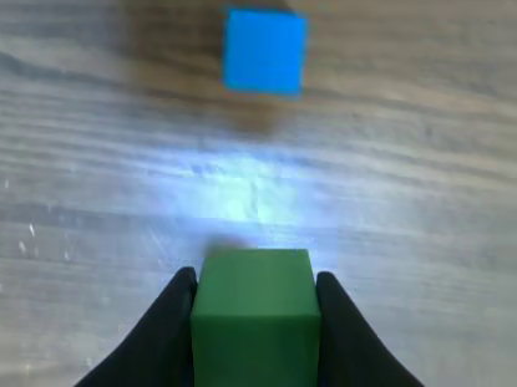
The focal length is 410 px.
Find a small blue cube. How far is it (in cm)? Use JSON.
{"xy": [264, 34], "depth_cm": 13.5}
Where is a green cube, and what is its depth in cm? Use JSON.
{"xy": [256, 319], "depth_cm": 7.7}
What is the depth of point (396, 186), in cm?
18.3
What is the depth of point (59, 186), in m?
0.18
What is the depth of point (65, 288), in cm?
19.6
